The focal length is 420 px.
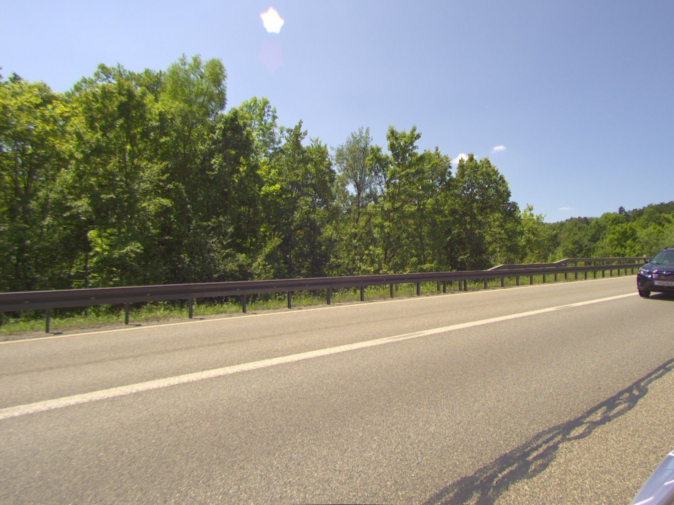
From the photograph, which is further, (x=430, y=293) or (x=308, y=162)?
(x=308, y=162)

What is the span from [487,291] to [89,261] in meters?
17.4

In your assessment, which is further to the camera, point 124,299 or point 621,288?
point 621,288

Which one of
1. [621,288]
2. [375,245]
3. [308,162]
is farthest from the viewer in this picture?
[375,245]

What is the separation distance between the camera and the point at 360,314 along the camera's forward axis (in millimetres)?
9609

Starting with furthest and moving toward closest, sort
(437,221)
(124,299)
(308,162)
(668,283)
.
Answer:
(437,221)
(308,162)
(668,283)
(124,299)

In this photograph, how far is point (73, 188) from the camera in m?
15.1

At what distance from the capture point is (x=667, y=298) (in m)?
13.4

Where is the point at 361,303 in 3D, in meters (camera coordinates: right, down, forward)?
(0.68, 1.37, 11.64)

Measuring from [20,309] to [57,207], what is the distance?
30.9 ft

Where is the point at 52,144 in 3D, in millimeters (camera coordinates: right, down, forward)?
(-11730, -4292, 17509)

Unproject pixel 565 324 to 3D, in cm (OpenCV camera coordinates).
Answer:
(464, 140, 839)

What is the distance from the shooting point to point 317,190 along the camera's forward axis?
24.2 metres

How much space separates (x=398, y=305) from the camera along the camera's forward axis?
11389 mm

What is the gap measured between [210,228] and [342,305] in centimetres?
1038

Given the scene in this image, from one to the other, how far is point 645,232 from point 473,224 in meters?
58.1

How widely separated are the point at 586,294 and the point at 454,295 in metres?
4.73

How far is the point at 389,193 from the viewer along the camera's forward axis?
21.8m

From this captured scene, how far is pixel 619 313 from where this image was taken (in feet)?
32.7

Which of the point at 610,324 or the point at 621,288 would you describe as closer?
the point at 610,324

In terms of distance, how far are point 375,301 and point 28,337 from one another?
8.39m

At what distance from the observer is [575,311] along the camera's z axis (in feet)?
33.4

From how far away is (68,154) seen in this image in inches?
563
